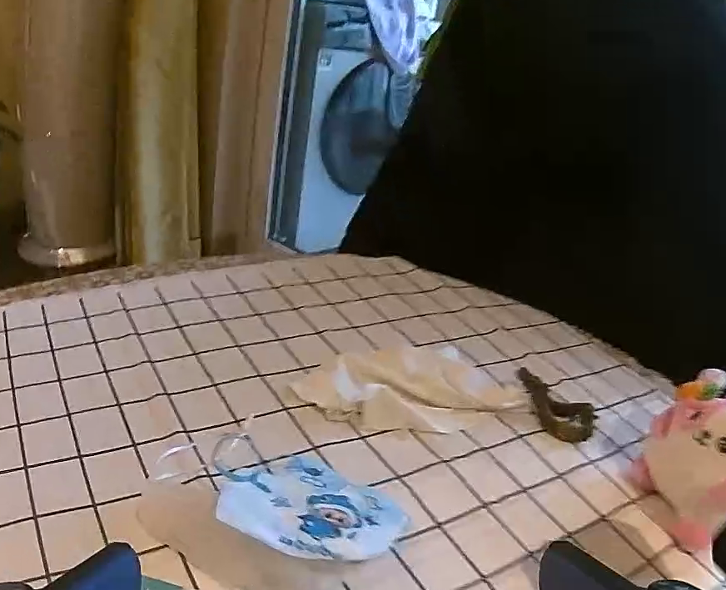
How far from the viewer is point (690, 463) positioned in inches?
14.54

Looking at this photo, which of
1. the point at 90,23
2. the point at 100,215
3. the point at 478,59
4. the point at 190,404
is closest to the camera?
the point at 190,404

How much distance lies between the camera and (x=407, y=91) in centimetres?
207.1

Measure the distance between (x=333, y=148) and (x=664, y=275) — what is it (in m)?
1.39

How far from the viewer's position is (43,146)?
5.050ft

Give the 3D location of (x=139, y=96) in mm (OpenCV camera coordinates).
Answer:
(-557, -522, 1469)

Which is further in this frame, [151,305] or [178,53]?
[178,53]

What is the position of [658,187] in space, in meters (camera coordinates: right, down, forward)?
(0.353, -0.140, 0.685)

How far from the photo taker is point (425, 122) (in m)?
0.84

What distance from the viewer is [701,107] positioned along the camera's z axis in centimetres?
66.5

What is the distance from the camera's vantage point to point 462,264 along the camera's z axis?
2.543 ft

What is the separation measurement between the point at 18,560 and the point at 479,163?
2.227ft

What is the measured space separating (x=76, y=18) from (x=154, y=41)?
9.34 inches

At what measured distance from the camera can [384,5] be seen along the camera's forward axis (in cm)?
181.5

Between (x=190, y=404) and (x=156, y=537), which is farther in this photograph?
(x=190, y=404)

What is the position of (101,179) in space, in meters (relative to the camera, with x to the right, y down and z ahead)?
(-0.726, -0.347, 1.638)

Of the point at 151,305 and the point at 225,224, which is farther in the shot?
the point at 225,224

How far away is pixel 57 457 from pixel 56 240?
4.913 feet

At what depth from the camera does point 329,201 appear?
6.544 feet

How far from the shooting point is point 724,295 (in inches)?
26.64

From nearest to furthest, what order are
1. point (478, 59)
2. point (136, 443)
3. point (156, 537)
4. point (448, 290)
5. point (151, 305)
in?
point (156, 537) < point (136, 443) < point (151, 305) < point (448, 290) < point (478, 59)

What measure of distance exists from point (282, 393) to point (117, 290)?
22.8 cm

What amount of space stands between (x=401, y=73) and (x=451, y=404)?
66.65 inches
